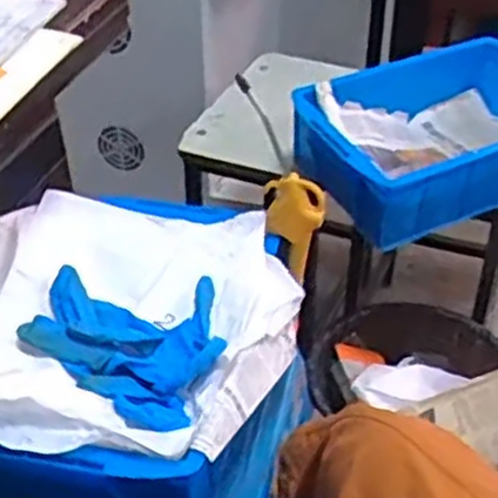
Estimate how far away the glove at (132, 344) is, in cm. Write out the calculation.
Edges: (17, 340), (226, 342)
Physical size ≈ 18.3 cm
Size in pixels = sqrt((226 - 17)^2 + (342 - 340)^2) = 209 px
Focal length ≈ 830 px
Distance from the camera = focal length * physical size / size in pixels = 830 * 18.3 / 209 = 72.7 cm
